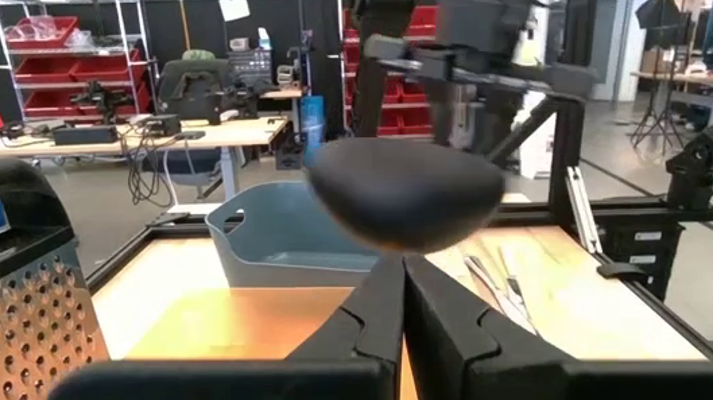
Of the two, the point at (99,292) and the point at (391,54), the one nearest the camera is the point at (391,54).
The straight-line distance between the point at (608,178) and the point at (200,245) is 11.8 ft.
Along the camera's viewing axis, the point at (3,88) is 15.2 ft out.
